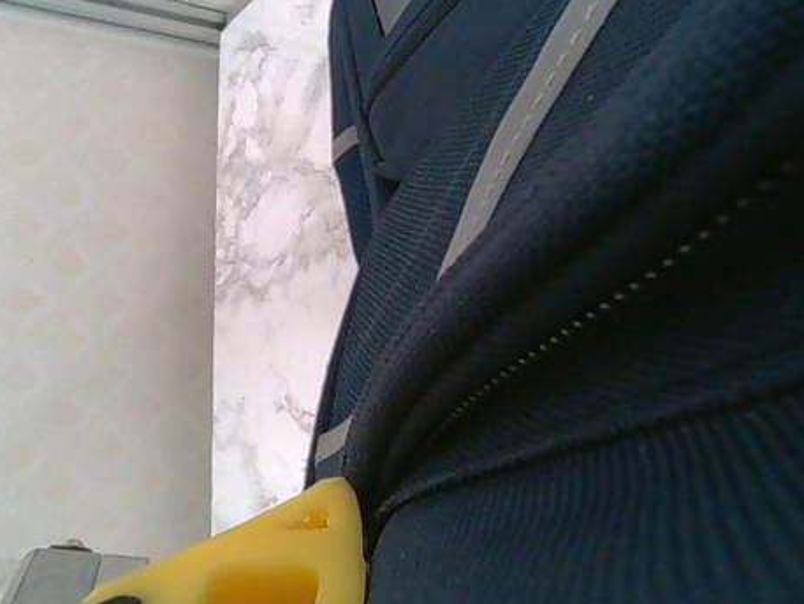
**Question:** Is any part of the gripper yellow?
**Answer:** Yes, its finger is yellow.

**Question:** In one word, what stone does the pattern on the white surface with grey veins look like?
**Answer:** Marble

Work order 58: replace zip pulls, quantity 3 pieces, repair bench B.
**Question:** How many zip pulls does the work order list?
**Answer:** The work order lists 3 pieces.

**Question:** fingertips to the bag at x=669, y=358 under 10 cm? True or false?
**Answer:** true

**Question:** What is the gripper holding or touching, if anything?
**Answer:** The gripper appears to be touching the edge of a dark blue fabric bag.

